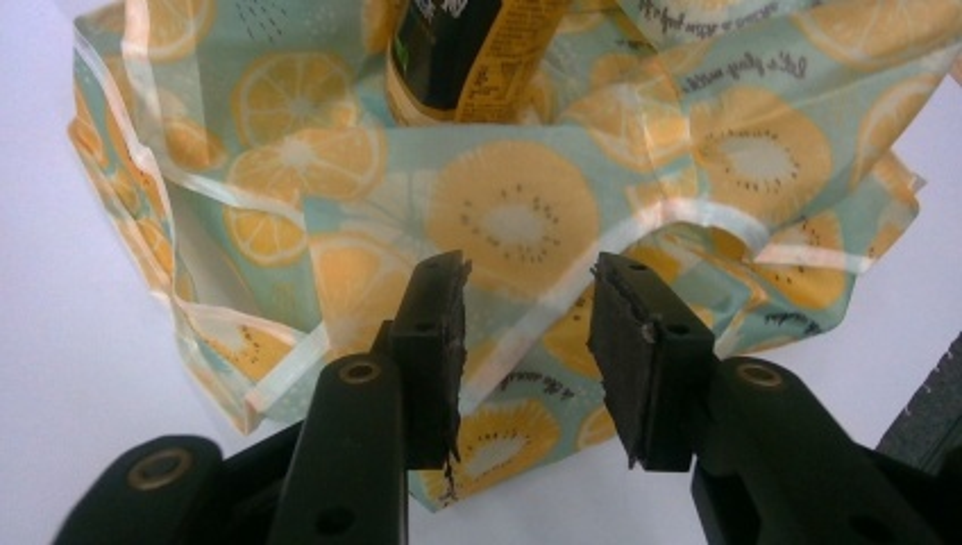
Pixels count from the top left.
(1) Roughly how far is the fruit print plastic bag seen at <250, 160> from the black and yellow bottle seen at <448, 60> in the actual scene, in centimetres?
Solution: 6.8
